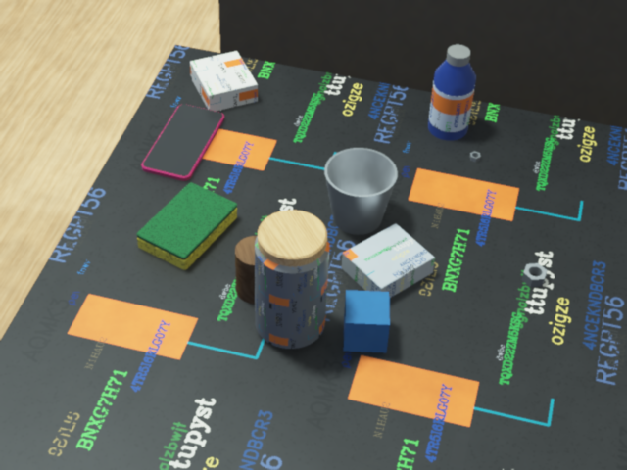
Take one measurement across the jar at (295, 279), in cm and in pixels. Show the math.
Real size ≈ 7.9 cm
Endpoints: (255, 279), (327, 279)
Apparent size = 327 - 255 = 72 px
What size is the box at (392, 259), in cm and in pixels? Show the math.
Real size ≈ 9.0 cm
Endpoints: (355, 281), (419, 244)
Apparent size = √((419 - 355)² + (281 - 244)²) = 74 px
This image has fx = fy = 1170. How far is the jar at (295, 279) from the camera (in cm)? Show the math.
Depth = focal length · real size / apparent size = 1170 · 7.9 / 72 = 128.4 cm
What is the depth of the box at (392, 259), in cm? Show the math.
Depth = focal length · real size / apparent size = 1170 · 9.0 / 74 = 142.3 cm
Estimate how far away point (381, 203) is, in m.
1.422
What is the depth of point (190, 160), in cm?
153.9
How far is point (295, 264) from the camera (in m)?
1.229
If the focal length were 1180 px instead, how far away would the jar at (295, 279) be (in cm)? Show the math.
Depth = focal length · real size / apparent size = 1180 · 7.9 / 72 = 129.5 cm
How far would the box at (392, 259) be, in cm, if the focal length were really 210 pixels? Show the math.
Depth = focal length · real size / apparent size = 210 · 9.0 / 74 = 25.5 cm
